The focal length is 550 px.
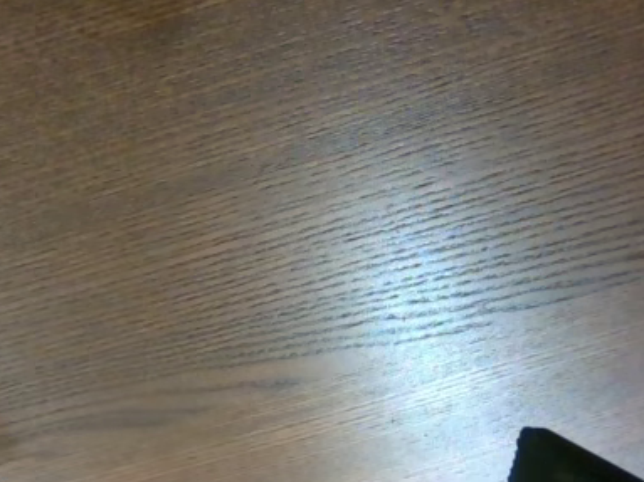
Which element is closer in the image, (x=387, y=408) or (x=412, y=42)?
(x=412, y=42)

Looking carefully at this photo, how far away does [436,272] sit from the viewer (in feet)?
0.65

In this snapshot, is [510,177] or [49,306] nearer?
[49,306]

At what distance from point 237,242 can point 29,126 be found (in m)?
0.07

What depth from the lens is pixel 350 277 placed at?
0.618ft

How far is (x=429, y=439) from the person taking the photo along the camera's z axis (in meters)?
0.24

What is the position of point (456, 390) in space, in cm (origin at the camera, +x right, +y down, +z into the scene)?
(5.3, 6.1, 22.9)

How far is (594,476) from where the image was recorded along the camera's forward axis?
0.258 ft

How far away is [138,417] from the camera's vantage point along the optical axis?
196mm

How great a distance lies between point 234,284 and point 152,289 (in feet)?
0.09

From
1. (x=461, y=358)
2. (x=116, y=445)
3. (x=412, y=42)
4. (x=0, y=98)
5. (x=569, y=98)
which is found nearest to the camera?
(x=0, y=98)

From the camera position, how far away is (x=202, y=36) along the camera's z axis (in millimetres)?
140

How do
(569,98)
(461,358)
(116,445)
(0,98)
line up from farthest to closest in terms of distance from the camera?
(461,358) → (116,445) → (569,98) → (0,98)

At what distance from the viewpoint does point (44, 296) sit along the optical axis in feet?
0.53

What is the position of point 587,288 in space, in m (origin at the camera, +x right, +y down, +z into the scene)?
(0.098, 0.018, 0.218)

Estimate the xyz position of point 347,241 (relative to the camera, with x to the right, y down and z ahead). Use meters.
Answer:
(0.008, 0.000, 0.181)

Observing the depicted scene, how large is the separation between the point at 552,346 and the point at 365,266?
0.305 feet

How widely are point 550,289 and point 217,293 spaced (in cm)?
12.3

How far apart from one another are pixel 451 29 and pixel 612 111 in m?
0.06

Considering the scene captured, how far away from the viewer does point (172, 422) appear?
201 millimetres

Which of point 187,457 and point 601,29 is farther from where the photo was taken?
point 187,457

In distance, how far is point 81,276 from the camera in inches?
6.40

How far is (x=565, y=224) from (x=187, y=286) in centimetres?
13.1
